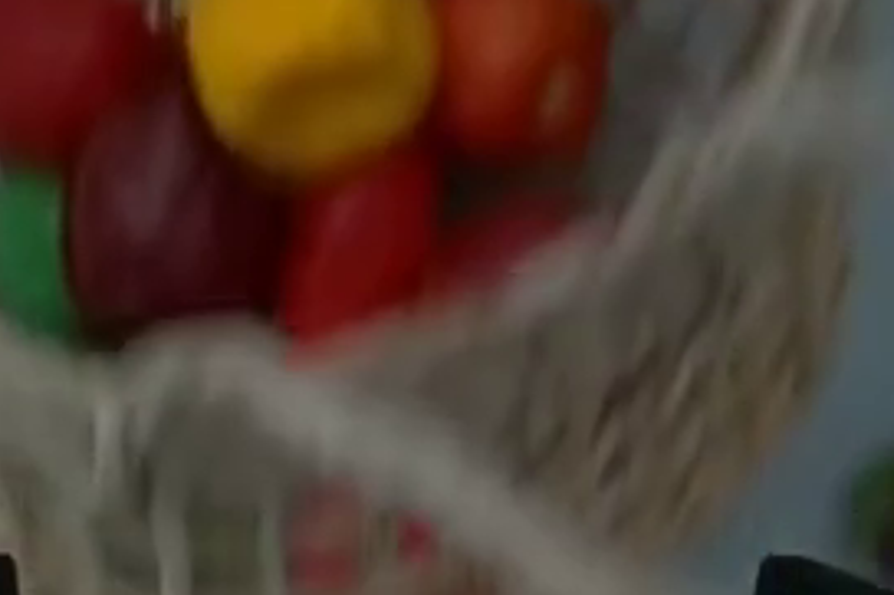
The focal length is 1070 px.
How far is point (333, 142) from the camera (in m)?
0.34
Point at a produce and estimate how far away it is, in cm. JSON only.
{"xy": [300, 93], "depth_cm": 31.9}
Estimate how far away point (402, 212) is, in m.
0.35
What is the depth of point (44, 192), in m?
0.38
